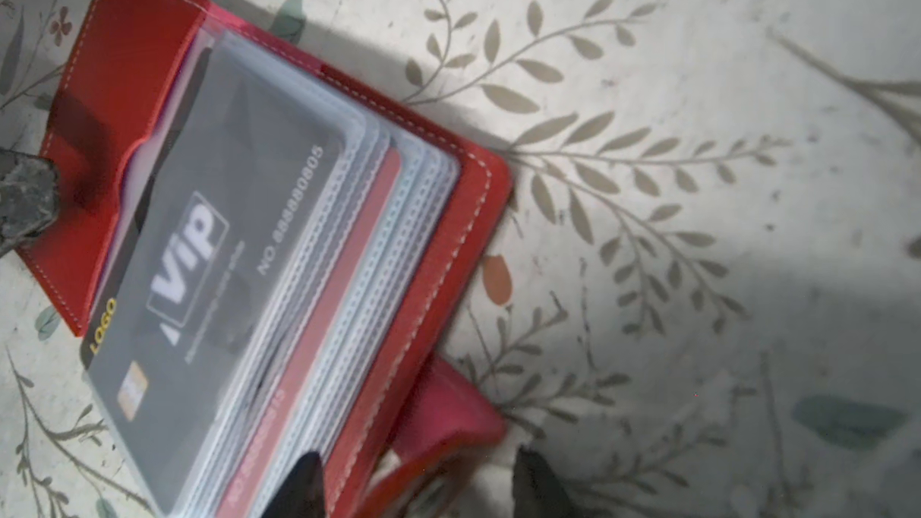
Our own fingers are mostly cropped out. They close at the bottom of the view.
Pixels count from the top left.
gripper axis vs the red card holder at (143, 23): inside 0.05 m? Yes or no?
No.
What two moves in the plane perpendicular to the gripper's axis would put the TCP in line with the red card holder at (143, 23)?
Left by 8.8 cm; up by 6.2 cm.
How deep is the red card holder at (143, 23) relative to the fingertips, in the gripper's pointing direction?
9.7 cm.
